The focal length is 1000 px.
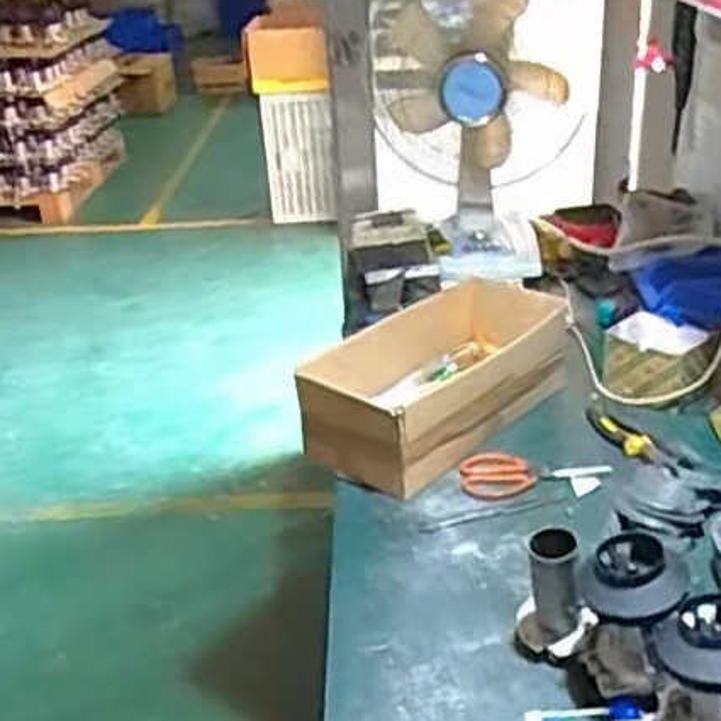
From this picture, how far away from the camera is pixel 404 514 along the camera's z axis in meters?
1.335

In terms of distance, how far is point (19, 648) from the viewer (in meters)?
2.291

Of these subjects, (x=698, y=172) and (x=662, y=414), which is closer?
(x=662, y=414)

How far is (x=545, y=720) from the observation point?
3.168ft

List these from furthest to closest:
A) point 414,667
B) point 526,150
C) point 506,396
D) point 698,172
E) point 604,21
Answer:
point 604,21 → point 698,172 → point 526,150 → point 506,396 → point 414,667

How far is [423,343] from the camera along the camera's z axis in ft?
5.219

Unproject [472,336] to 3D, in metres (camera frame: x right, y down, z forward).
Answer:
(0.184, -0.039, 1.635)

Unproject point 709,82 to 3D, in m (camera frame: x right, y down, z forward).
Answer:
(0.753, -0.599, 2.139)

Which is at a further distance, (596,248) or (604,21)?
(604,21)

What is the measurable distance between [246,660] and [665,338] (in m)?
1.098

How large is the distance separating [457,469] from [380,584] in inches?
10.05

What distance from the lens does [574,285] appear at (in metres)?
2.036

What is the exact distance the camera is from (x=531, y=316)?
1609mm

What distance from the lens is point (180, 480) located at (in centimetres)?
281.8

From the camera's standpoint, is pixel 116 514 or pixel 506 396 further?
pixel 116 514

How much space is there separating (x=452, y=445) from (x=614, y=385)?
0.348m

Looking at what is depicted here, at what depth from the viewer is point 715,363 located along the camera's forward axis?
4.761 feet

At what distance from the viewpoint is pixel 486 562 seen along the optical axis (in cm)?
122.8

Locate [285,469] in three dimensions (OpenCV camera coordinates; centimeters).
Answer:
(-19.6, 28.8, 266.3)

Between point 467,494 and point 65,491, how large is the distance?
176.1 centimetres

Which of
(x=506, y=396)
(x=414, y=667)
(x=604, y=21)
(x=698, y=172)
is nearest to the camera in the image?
(x=414, y=667)

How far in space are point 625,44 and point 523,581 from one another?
66.55 inches

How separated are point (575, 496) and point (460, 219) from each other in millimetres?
924
